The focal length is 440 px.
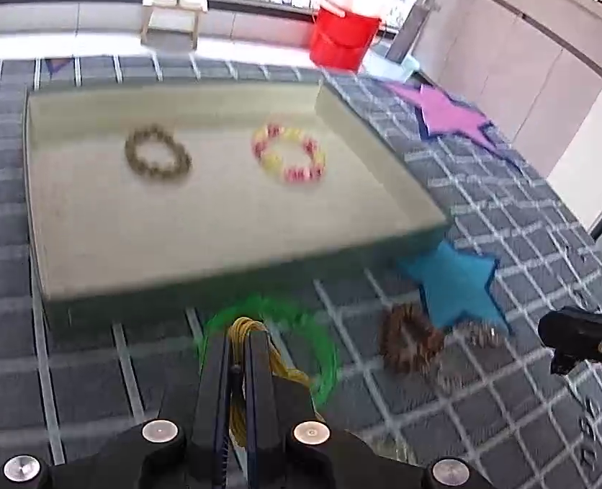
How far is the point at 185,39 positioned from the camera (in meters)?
1.789

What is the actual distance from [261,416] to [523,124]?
1917 millimetres

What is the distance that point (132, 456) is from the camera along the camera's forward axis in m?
0.067

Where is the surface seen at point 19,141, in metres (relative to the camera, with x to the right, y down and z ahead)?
(-0.221, -0.082, 0.293)

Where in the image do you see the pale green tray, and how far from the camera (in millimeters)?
(235, 275), 236 millimeters

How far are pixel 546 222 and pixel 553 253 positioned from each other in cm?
6.1

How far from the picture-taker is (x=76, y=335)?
0.209 metres

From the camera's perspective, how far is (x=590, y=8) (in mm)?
1242

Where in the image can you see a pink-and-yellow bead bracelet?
(287,156)

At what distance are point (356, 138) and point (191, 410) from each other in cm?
36.0

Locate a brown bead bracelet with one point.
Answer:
(158,161)

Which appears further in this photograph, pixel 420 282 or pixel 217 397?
pixel 420 282

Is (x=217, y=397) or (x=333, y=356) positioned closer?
(x=217, y=397)

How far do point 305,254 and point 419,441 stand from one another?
12.8 cm

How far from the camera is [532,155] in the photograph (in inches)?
64.26

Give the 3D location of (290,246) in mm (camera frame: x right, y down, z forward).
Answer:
(-7, 2, 302)

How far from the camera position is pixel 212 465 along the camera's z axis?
72mm

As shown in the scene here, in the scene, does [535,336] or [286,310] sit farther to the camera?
[535,336]

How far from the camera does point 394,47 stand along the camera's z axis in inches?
82.66

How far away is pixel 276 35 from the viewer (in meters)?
2.025
